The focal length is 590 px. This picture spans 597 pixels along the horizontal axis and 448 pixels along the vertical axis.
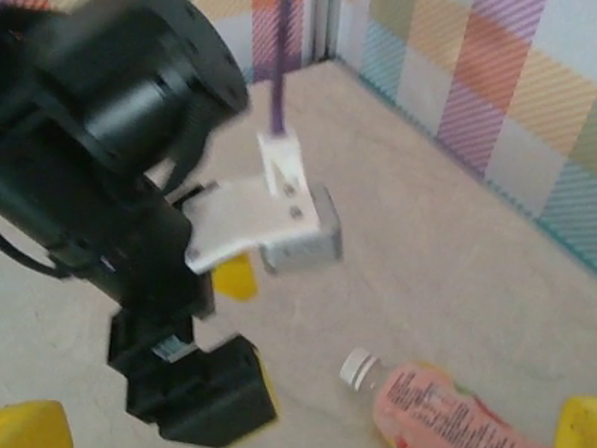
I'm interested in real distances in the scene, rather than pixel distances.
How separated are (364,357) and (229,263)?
0.502 ft

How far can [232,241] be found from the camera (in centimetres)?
29.5

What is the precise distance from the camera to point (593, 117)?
564 mm

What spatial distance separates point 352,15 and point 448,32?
19.0 centimetres

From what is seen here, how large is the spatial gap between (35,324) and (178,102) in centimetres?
39.2

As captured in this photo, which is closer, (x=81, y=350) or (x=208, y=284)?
(x=208, y=284)

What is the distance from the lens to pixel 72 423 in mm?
474

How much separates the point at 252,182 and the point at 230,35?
563mm

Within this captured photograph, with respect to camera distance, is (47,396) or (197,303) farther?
(47,396)

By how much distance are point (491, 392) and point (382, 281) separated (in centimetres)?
14.4

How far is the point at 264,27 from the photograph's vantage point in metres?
0.844

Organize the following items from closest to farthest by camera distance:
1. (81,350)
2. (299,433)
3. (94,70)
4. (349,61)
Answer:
(94,70) → (299,433) → (81,350) → (349,61)

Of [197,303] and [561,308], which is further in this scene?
[561,308]

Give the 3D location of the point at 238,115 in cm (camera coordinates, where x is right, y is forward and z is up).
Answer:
(-2.5, 24.0, 4.4)

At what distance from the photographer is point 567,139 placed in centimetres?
59.8

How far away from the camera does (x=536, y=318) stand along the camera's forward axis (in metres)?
0.561

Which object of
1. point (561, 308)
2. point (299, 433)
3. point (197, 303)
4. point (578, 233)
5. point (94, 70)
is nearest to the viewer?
point (94, 70)

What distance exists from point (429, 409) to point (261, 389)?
19.0 centimetres

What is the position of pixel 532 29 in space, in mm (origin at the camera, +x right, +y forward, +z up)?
(238, 586, 198)

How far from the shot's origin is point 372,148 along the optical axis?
72.8cm

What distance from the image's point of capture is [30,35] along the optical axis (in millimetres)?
238

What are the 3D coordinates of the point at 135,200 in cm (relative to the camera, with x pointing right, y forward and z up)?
(-7.6, 27.3, 1.1)

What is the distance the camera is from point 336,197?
0.665 metres
